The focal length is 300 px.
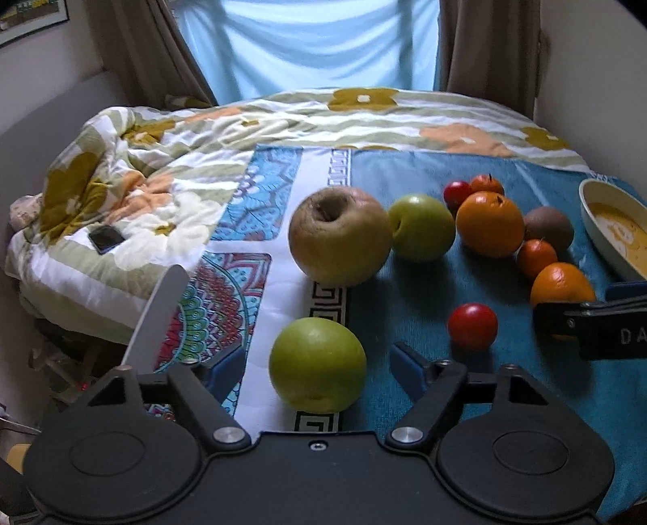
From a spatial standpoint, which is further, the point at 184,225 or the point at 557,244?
the point at 184,225

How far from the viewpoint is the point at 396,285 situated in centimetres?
22.3

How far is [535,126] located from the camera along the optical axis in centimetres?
88.8

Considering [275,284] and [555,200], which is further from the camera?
[555,200]

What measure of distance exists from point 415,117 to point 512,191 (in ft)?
2.490

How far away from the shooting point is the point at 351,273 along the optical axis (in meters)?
0.197

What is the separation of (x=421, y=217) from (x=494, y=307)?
0.089m

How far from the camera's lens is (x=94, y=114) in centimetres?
94.1

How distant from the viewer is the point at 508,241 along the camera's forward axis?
0.206m

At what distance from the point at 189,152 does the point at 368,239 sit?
3.067ft

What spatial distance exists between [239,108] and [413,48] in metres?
0.957

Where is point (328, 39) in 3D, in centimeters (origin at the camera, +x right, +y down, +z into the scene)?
(4.8, -120.4, 115.4)

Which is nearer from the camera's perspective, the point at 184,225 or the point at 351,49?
the point at 184,225

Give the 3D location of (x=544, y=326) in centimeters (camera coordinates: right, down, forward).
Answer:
(15.8, 3.2, 16.7)

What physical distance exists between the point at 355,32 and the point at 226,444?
166.8 centimetres

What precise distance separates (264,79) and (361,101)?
671mm

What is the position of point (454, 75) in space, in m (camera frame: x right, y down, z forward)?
(0.660, -0.998, 1.113)

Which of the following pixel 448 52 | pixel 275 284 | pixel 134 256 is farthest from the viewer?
pixel 448 52

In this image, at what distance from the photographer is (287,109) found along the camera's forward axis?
1.017m

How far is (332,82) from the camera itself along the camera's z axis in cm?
133.4

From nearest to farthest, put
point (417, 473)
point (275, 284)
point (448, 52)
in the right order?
point (417, 473)
point (275, 284)
point (448, 52)

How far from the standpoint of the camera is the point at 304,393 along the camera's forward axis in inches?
5.56

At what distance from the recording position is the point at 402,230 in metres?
0.210
